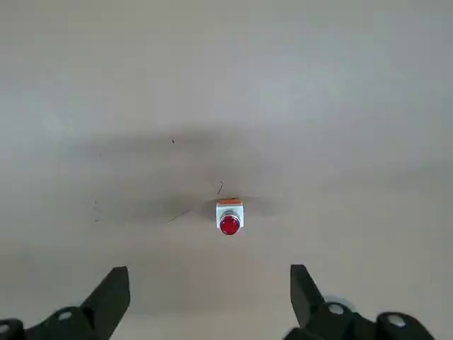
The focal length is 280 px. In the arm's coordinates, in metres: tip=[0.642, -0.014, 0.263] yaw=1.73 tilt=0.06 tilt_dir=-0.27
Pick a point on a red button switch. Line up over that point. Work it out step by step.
Red button switch: pixel (230, 224)
Where the gripper would land: (226, 177)
Gap right in the image ≈ 0.006 m
Gap up in the image ≈ -0.044 m
Image right, in the arm's axes = (cos(yaw), sin(yaw)) = (cos(1.73), sin(1.73)) = (-0.159, 0.987)
Image up, in the arm's axes = (-sin(yaw), cos(yaw)) = (-0.987, -0.159)
Move = gap right × image right + gap up × image up = 0.006 × (-0.159, 0.987) + (-0.044) × (-0.987, -0.159) = (0.042, 0.013) m
New position = tip + move = (0.642, -0.014) + (0.042, 0.013) = (0.684, -0.001) m
Distance to move = √(0.042² + 0.013²) = 0.044 m
Already lined up (within 0.02 m)? 0.044 ≥ 0.02, so no
